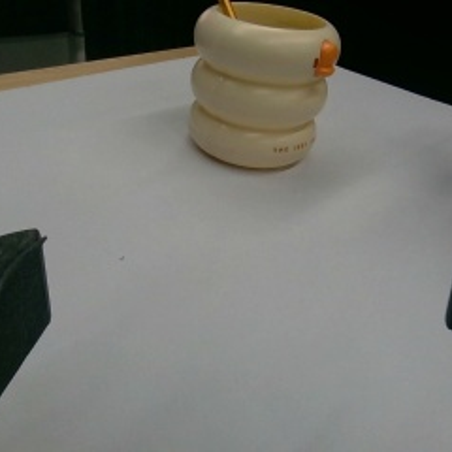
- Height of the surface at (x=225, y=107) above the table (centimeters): 4.7
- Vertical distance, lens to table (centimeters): 15.5
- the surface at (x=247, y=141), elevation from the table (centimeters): 2.6
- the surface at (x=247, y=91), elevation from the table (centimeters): 6.1
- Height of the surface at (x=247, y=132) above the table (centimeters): 3.2
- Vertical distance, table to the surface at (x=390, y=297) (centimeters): 0.0
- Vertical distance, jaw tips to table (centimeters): 8.1
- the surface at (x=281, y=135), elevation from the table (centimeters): 3.3
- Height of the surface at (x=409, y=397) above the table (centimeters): 0.0
